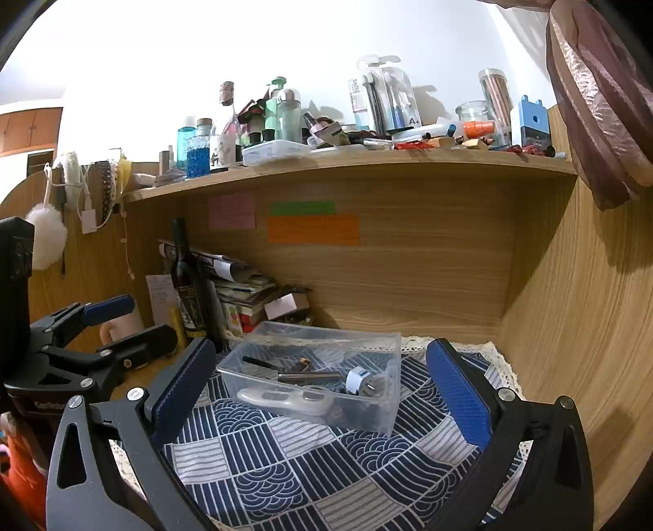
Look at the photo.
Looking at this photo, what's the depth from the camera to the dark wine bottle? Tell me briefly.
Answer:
Looks like 43.6cm.
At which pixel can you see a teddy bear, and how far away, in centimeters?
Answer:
I don't see a teddy bear.
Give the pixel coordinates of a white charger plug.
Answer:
361,380
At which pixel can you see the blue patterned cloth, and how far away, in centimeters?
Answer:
285,469, 23.4cm
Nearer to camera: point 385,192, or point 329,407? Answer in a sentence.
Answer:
That's point 329,407.
